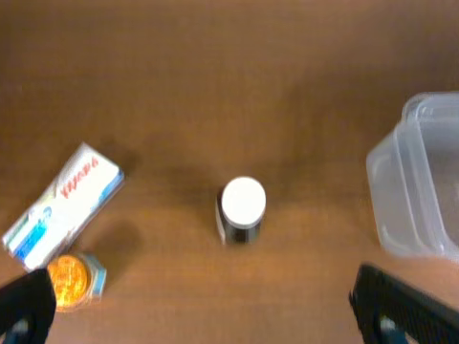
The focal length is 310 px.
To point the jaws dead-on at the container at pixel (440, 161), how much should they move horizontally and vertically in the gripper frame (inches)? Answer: Right 10.1 in and down 2.6 in.
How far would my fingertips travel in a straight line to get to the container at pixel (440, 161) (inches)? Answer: Approx. 14.0 in.
